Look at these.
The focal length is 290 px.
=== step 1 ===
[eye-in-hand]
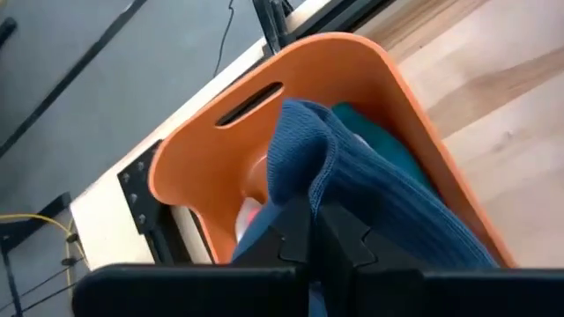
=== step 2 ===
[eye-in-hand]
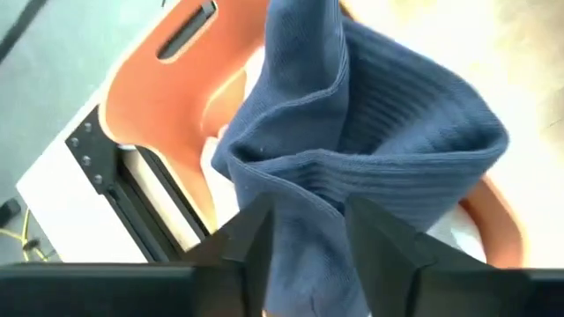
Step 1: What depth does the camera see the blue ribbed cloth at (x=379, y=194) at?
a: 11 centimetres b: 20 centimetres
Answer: a
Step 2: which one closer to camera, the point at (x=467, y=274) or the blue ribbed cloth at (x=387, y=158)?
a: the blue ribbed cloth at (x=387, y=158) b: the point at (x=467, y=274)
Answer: b
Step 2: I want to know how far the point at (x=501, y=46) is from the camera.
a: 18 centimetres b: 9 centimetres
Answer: a
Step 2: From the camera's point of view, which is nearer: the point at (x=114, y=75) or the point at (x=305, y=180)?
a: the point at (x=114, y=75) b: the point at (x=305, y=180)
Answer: b
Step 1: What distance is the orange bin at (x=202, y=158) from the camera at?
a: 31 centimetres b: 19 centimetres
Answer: b
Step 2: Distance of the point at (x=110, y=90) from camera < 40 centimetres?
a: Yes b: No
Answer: a
